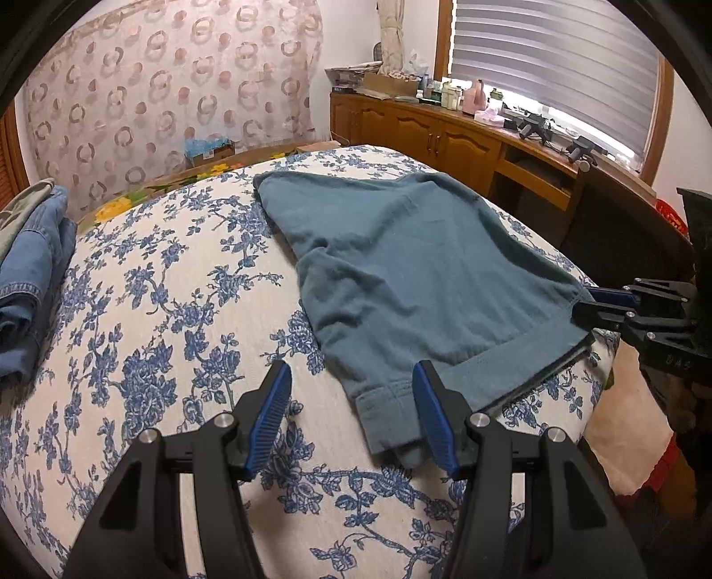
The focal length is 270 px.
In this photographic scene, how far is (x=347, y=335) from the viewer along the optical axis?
0.151 meters

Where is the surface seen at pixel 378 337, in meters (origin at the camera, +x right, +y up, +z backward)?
(0.014, -0.023, -0.152)

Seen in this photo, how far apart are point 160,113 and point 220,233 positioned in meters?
1.904

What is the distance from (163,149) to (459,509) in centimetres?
218.7

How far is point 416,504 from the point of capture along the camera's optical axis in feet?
0.322

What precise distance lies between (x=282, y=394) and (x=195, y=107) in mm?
2092

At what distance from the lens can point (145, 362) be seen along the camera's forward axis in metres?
0.139

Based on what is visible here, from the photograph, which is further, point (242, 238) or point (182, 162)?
point (182, 162)

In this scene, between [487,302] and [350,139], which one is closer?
[487,302]

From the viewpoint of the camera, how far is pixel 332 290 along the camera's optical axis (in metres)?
0.165

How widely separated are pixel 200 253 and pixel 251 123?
1.958m

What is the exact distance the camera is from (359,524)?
9.1 centimetres

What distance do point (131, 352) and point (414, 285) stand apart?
0.207 meters

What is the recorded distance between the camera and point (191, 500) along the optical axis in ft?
0.290

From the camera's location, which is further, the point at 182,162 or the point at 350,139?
the point at 350,139

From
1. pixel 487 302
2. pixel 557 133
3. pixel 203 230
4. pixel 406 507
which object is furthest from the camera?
pixel 557 133

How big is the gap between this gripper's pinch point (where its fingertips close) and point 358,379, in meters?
0.008

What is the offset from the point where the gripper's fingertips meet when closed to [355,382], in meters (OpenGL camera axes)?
(0.001, -0.009, -0.003)

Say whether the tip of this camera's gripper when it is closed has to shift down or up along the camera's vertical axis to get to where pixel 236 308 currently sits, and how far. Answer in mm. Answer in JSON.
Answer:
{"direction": "up", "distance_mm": 26}

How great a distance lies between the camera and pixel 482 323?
0.162 meters

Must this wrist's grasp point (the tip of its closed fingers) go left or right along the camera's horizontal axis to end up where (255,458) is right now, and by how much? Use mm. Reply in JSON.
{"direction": "left", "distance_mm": 27}

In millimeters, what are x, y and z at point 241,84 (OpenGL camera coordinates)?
(-788, 1487, -1372)

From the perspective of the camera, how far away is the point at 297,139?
1.876 metres

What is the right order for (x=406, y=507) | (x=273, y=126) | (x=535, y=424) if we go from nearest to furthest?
(x=406, y=507), (x=535, y=424), (x=273, y=126)

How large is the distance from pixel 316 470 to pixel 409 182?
11.68 inches

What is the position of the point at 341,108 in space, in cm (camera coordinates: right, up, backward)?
(-9.3, 146.3, -177.2)

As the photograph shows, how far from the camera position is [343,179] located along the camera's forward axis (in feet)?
0.886
